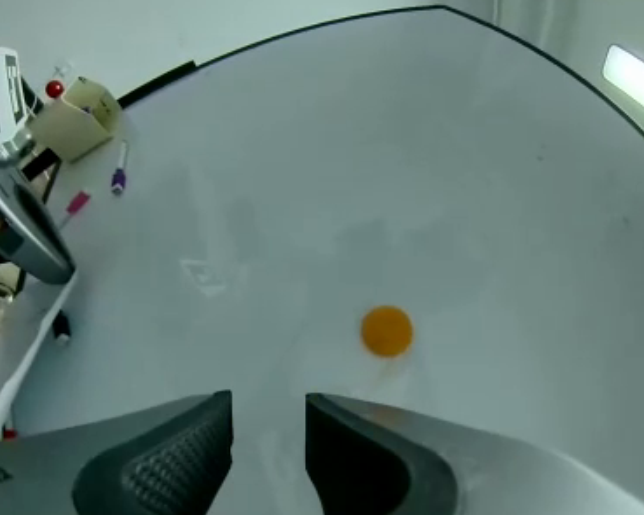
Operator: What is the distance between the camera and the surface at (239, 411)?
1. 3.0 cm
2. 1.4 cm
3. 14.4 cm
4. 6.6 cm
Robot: 3
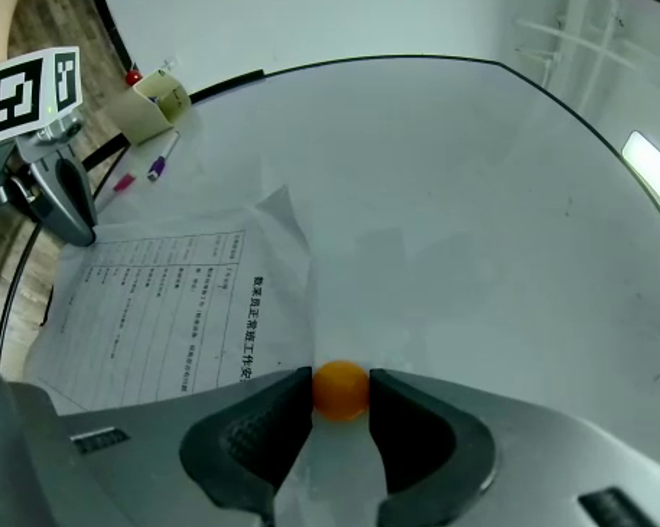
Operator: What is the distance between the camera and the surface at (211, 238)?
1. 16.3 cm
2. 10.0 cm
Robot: 1
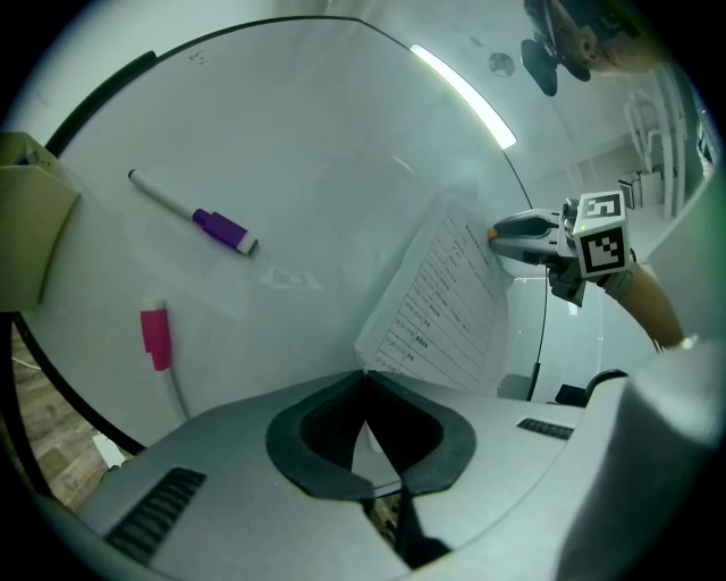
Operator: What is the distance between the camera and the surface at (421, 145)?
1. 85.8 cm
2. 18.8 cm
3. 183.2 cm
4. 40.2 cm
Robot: 2
